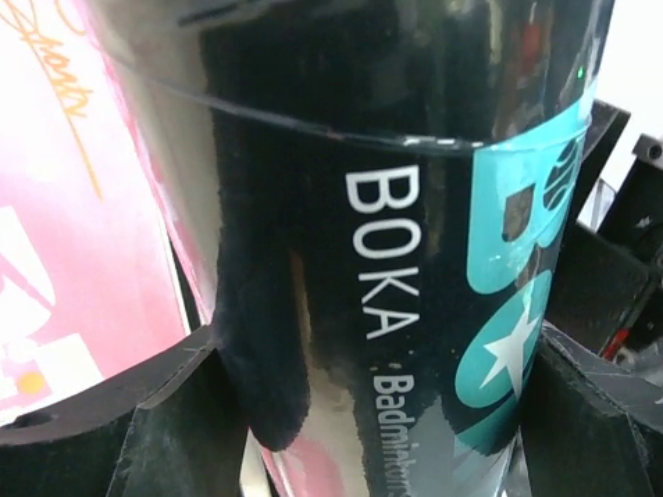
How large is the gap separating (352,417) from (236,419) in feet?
0.15

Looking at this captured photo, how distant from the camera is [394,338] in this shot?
78mm

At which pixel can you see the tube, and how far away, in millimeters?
(400, 197), 63 millimeters

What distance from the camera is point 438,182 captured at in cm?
6.2

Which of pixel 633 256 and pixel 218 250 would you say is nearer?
pixel 218 250

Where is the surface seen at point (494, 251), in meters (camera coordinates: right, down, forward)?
(0.022, 0.000, 0.072)

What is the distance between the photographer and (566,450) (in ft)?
0.32

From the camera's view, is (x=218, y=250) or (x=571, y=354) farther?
(x=571, y=354)

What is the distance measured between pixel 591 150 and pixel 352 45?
187 millimetres

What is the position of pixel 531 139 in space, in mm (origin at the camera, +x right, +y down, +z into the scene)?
(24, -13, 63)

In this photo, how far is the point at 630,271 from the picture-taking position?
205 mm

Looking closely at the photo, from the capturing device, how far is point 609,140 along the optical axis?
0.678 ft

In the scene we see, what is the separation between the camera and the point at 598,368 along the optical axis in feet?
0.32

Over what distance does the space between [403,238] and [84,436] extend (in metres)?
0.04

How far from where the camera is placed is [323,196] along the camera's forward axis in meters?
0.06

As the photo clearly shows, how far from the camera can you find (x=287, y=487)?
126 millimetres

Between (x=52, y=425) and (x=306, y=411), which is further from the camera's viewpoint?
(x=306, y=411)

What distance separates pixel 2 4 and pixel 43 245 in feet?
0.58
